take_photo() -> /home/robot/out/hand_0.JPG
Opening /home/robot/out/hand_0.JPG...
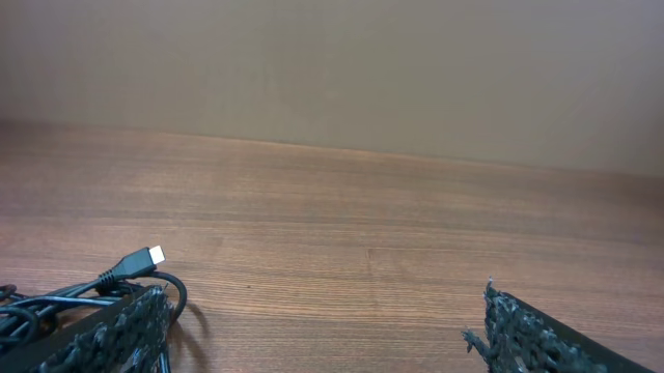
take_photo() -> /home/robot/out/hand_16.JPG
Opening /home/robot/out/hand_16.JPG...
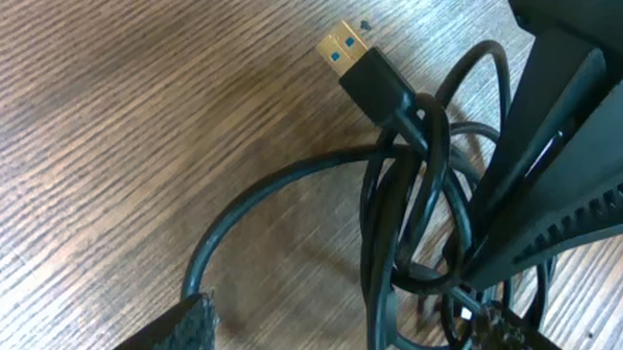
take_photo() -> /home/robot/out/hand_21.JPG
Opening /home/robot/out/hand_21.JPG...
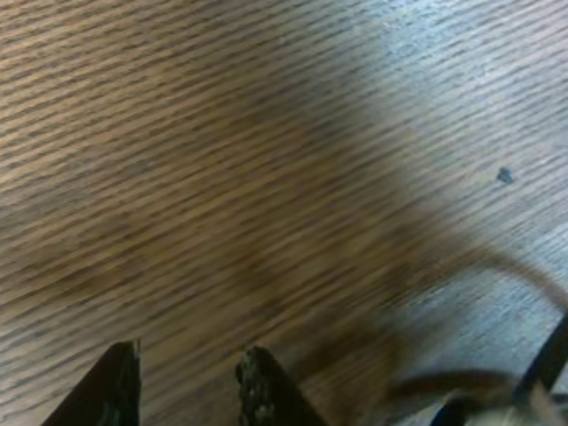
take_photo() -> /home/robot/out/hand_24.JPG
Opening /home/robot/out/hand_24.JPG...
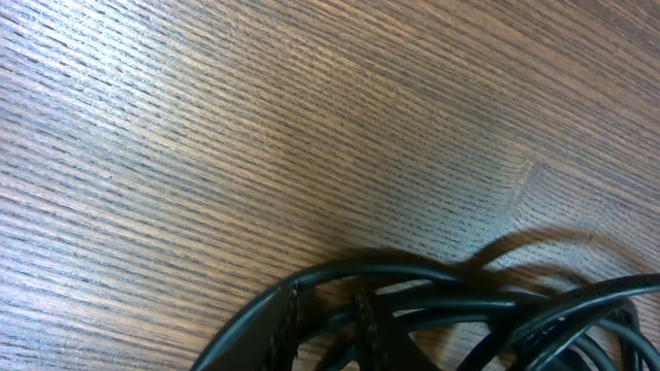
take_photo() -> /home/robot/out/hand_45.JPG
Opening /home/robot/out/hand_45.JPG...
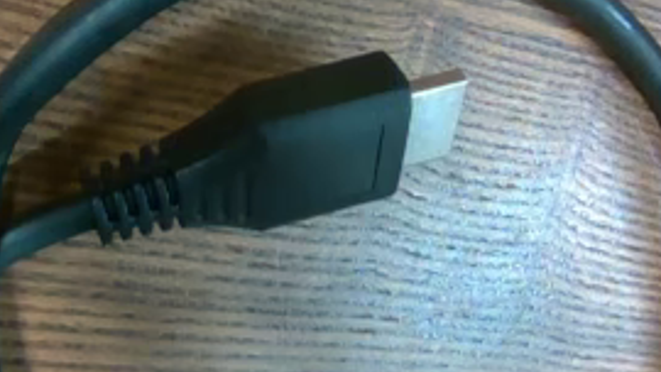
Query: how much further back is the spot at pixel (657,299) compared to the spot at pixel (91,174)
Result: roughly 6.5 cm
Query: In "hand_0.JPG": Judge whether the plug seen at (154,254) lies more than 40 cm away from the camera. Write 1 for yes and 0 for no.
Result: 0
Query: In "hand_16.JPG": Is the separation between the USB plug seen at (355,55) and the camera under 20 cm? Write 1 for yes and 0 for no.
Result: 1
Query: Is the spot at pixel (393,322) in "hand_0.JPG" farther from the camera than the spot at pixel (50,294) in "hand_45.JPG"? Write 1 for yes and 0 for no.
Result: 1
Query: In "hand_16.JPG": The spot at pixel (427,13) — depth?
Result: roughly 22.2 cm
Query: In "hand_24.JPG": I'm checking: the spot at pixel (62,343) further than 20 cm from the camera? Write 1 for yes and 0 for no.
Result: 0
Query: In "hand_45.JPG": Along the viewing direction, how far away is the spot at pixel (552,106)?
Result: roughly 14.3 cm
